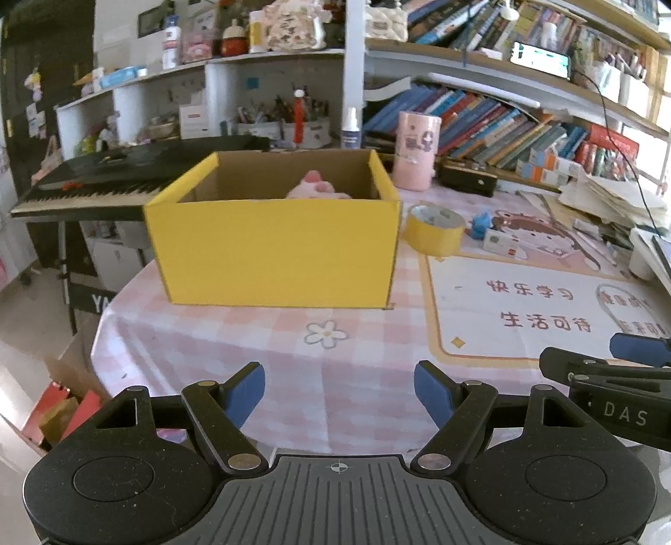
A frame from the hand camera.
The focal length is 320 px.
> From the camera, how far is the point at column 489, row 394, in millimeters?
85 mm
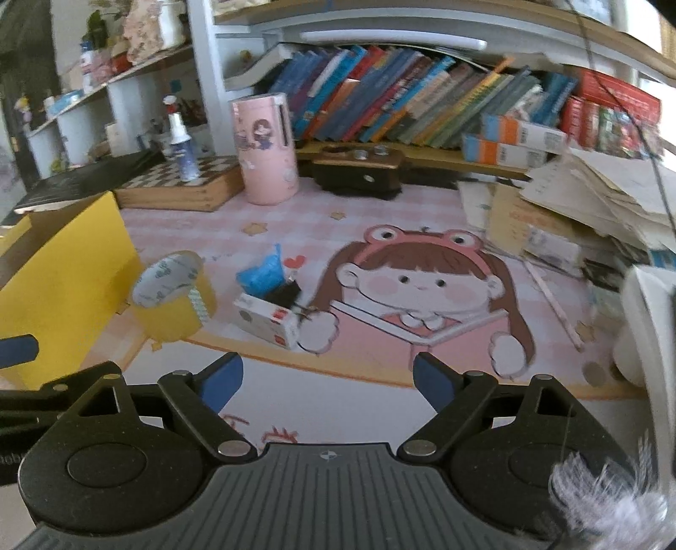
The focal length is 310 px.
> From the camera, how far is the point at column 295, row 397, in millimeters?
213 mm
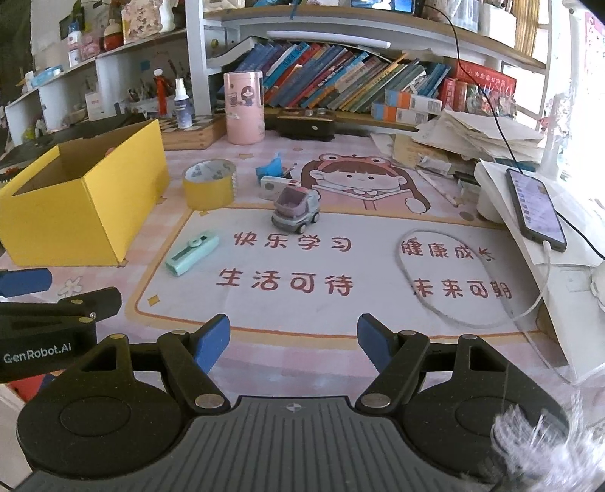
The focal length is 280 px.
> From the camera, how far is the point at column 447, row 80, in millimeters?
560 mm
